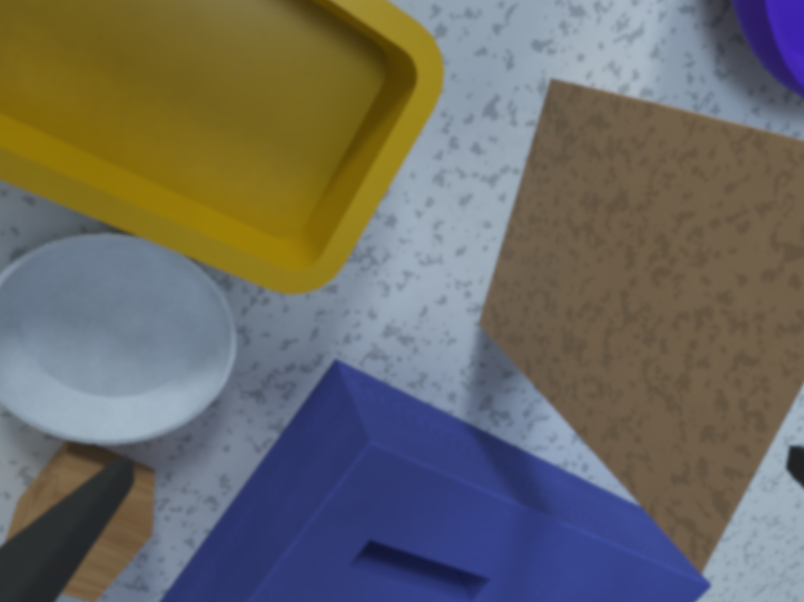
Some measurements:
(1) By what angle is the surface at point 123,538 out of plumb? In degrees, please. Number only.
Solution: 90
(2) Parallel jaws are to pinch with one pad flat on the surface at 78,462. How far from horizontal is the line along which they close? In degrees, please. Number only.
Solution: 0
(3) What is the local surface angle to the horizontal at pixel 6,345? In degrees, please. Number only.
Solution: 53
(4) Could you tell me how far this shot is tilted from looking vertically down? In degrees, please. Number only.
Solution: 32
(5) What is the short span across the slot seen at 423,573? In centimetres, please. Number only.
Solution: 1.1
